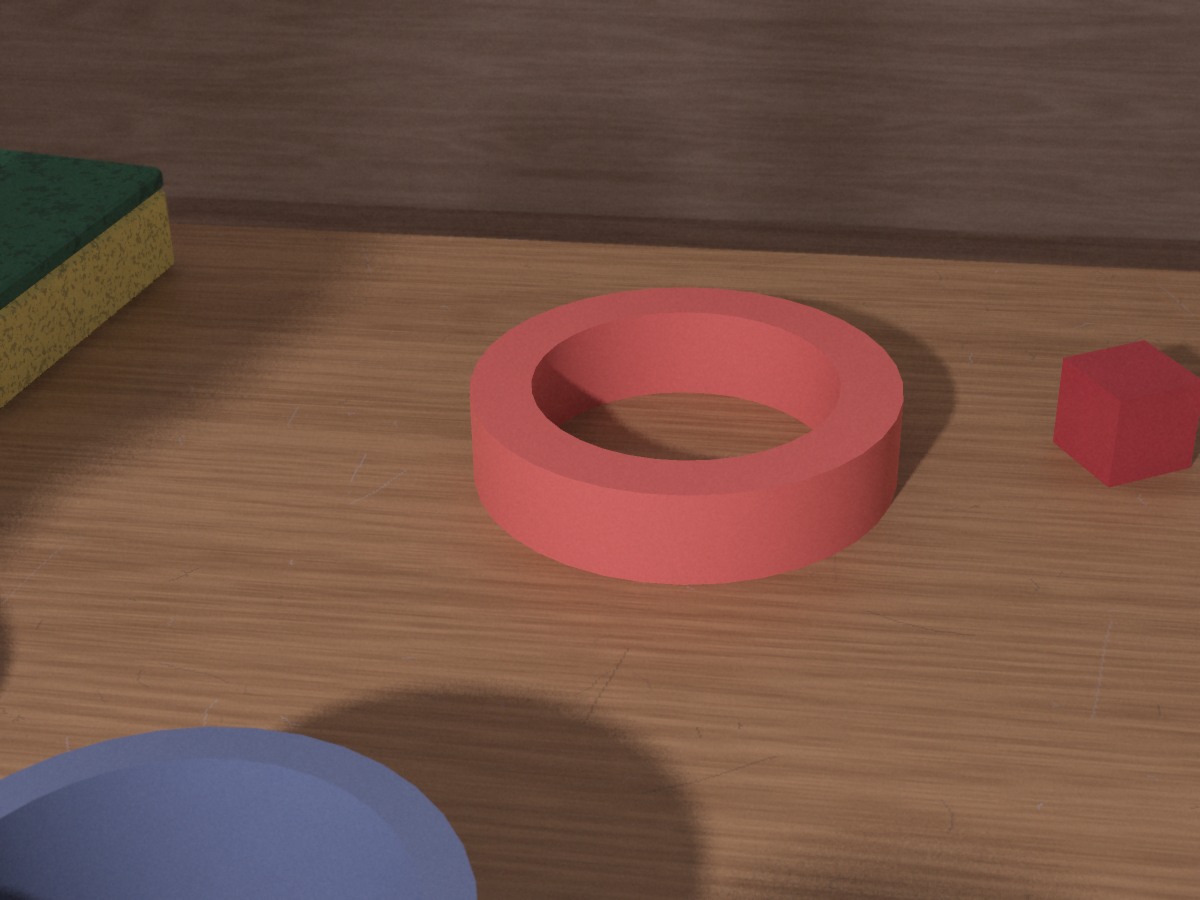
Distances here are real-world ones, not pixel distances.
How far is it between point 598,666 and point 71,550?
0.134 meters

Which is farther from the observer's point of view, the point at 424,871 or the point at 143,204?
the point at 143,204

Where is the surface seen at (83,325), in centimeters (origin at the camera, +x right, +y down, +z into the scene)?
(-14.6, -3.5, 54.0)

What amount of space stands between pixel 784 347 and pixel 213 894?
0.230 m

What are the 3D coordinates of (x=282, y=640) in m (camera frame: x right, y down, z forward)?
(-0.070, 0.042, 0.419)

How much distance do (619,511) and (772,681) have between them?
0.176ft

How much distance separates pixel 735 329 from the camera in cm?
50.1

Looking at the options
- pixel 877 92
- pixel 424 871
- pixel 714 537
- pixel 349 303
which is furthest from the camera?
pixel 877 92

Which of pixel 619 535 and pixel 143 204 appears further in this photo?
pixel 143 204

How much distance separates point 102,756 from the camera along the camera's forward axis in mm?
308

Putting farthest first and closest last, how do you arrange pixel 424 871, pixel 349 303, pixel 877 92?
1. pixel 877 92
2. pixel 349 303
3. pixel 424 871

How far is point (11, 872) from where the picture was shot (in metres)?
0.301

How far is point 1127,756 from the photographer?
38.1cm

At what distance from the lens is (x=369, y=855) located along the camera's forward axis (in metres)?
0.303

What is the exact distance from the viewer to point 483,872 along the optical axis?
0.355m

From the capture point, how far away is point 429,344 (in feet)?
1.772

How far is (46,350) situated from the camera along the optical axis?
0.524 metres

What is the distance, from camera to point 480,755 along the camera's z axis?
1.261 feet

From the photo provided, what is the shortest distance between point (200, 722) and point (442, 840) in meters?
0.120

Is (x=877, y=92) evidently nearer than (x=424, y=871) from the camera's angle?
No

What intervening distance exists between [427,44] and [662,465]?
2.462m

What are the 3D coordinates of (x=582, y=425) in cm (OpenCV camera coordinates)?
(-0.5, -0.6, 49.9)

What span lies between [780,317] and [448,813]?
0.600 ft
